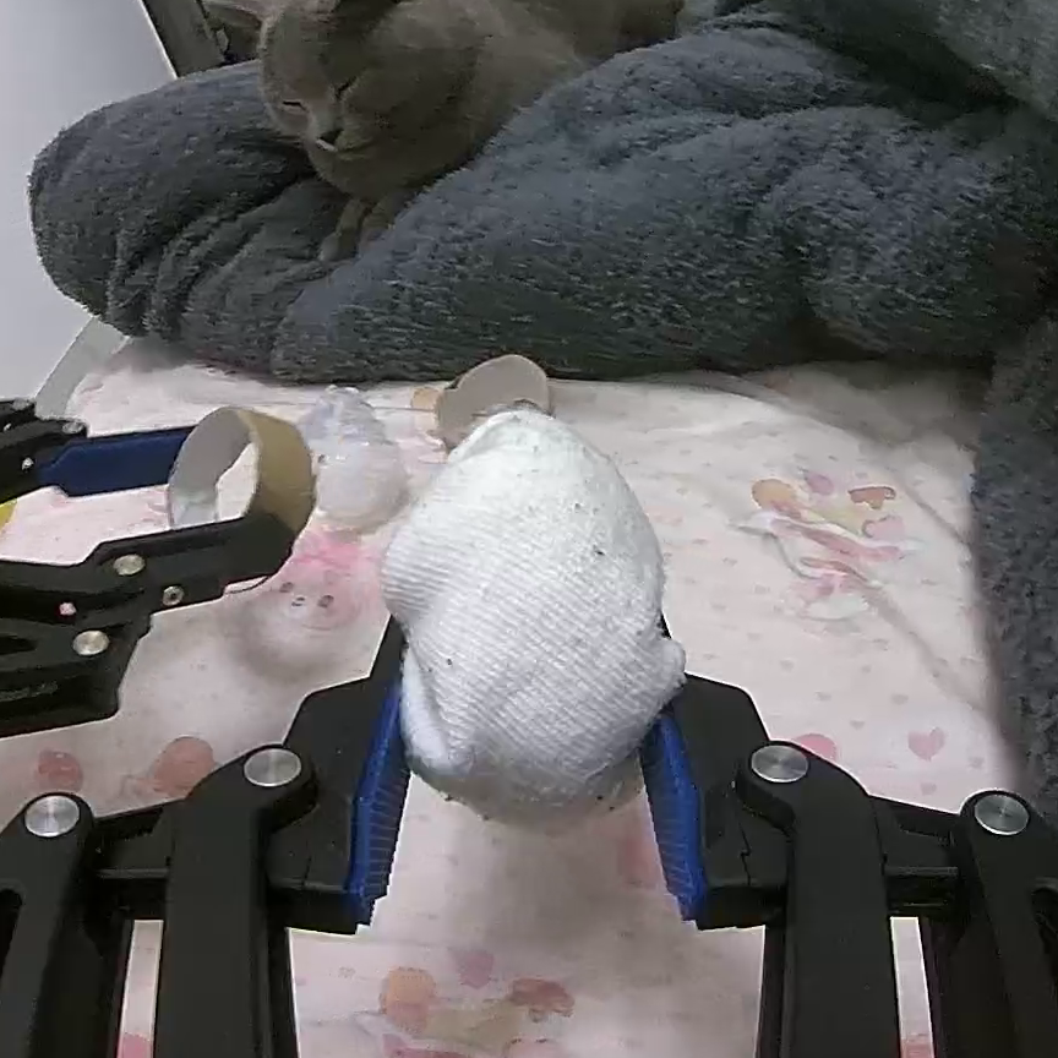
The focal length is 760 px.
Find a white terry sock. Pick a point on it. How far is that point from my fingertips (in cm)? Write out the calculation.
Where the fingertips would meet: at (529, 635), depth ≈ 12.9 cm
White terry sock: at (523, 572), depth ≈ 8.9 cm
Forward = object depth - fingertip depth = 8.9 - 12.9 = -4.0 cm
Right of the fingertips ≈ -0.1 cm
Down from the fingertips ≈ -1.9 cm
Straight-line distance = sqrt(forward^2 + right^2 + down^2) = sqrt((-4.0)^2 + (-0.1)^2 + (-1.9)^2) = 4.4 cm
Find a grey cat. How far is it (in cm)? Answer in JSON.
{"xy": [393, 52], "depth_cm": 29.2}
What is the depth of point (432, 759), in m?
0.086
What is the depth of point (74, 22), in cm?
159.8
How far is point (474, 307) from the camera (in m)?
0.297
